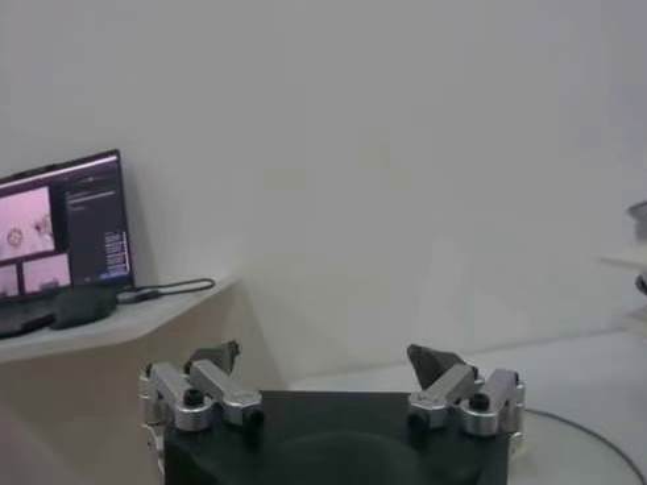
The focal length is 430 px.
If I'm looking through this camera, how far away is the surface at [332, 169]? Tell me briefly. -> 73.4 centimetres.
How much distance separates the camera from the surface at [291, 369]? Tell me briefly. -> Roughly 77.8 centimetres from the viewpoint.
Along the viewing direction, how far away is the surface at [518, 309]? Tell me briefly. -> Its depth is about 70.9 centimetres.
Quick one: depth of the surface at [144, 131]? Tell me briefly. -> It's about 77.8 centimetres away.
